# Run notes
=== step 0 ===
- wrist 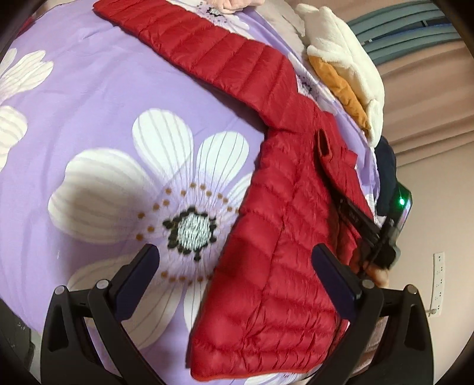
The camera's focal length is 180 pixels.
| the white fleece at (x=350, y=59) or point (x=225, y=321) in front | Point (x=225, y=321). |
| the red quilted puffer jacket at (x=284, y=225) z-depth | 21 cm. |
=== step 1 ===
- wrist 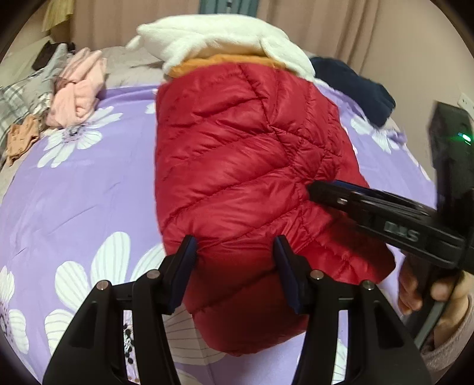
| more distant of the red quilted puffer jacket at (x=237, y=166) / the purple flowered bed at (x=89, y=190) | The purple flowered bed. |
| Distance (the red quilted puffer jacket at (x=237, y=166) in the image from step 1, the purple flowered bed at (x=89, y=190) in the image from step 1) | 25 cm. |
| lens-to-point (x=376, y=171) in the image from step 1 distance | 33 cm. |
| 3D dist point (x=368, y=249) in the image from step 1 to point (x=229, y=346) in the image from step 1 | 13 cm. |
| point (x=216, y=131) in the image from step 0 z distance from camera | 20 cm. |
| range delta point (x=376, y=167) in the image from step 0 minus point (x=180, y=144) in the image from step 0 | 37 cm. |
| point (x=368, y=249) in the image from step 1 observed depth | 11 cm. |
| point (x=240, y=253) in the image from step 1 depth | 11 cm. |
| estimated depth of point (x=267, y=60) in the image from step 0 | 22 cm. |
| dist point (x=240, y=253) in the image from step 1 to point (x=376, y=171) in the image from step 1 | 40 cm. |
